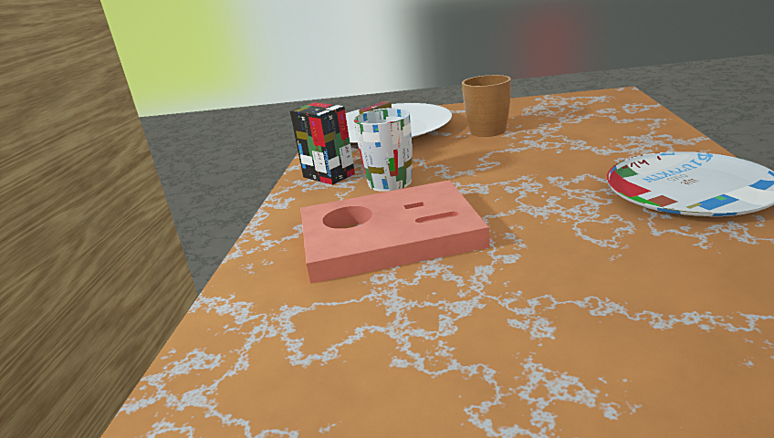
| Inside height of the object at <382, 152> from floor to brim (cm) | 8 cm |
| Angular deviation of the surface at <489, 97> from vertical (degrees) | 2 deg |
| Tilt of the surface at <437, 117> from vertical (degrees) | 68 deg |
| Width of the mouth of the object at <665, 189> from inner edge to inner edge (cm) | 15 cm |
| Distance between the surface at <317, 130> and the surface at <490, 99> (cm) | 24 cm |
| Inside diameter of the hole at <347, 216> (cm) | 5 cm |
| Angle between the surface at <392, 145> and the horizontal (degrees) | 87 deg |
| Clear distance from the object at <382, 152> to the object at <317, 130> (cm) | 3 cm |
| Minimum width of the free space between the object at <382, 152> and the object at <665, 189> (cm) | 21 cm |
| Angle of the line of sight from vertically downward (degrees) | 64 deg |
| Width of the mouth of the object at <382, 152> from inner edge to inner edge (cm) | 6 cm |
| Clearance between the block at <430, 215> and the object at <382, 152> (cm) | 4 cm |
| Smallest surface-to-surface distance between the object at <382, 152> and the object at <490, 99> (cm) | 14 cm |
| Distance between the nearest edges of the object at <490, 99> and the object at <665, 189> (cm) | 20 cm |
